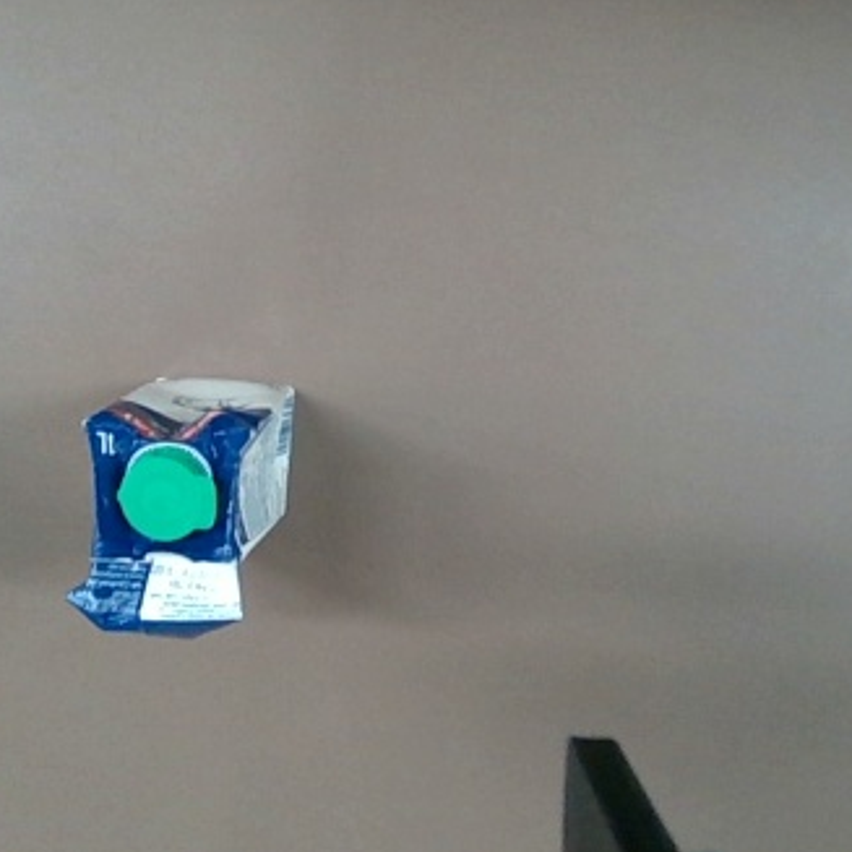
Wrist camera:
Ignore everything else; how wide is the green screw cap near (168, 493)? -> 3.4cm
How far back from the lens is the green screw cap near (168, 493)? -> 34.4cm
